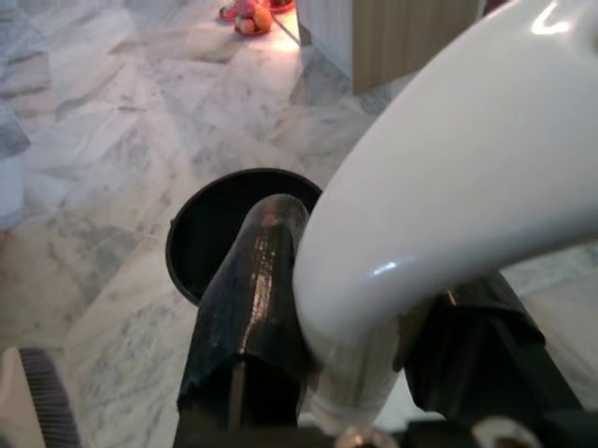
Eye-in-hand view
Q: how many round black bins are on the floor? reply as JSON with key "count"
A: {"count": 1}
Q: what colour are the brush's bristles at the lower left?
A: dark grey
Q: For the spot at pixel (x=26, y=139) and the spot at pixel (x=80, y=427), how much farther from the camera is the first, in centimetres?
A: 57.7
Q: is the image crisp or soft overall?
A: soft, a bit blurry
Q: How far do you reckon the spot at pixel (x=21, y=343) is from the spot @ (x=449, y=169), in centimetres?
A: 109.6
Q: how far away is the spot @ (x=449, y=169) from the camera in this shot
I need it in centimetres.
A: 6.2
